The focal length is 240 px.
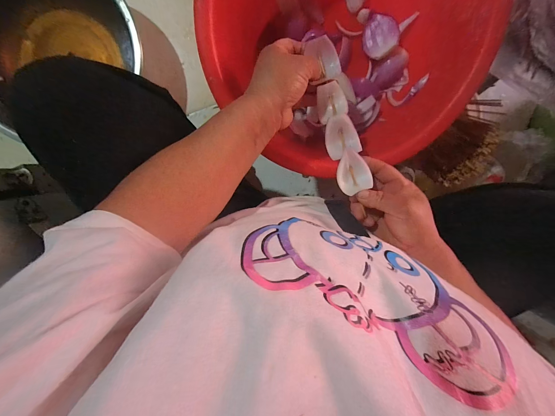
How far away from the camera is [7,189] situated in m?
0.319

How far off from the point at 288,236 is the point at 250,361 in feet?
0.269

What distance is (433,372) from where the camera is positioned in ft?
0.429

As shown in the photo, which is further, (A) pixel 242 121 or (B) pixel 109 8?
(B) pixel 109 8

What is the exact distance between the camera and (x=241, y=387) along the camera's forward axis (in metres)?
0.106

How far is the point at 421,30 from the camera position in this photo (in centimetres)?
36.0

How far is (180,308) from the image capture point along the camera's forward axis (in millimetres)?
122

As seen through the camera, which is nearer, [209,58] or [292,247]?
[292,247]

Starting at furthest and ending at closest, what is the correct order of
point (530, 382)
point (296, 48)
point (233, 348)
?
1. point (296, 48)
2. point (530, 382)
3. point (233, 348)

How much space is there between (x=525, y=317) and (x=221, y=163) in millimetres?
730

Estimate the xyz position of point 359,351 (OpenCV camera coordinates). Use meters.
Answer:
(0.040, 0.069, 0.117)

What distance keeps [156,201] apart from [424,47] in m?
0.429

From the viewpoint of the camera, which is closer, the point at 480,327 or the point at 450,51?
the point at 480,327

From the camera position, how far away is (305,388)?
4.36 inches

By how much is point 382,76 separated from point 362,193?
22.8 centimetres

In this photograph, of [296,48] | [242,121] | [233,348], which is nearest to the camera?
[233,348]

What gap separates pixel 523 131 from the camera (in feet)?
2.002

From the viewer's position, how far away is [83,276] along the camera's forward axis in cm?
14.2

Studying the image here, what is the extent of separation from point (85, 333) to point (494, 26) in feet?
1.560

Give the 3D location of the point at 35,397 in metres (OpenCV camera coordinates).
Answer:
(-0.099, 0.077, 0.099)

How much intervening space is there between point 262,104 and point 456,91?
0.263 m

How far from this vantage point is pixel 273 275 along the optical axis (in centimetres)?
14.0

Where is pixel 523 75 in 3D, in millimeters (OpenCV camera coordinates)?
(350, -189, 346)
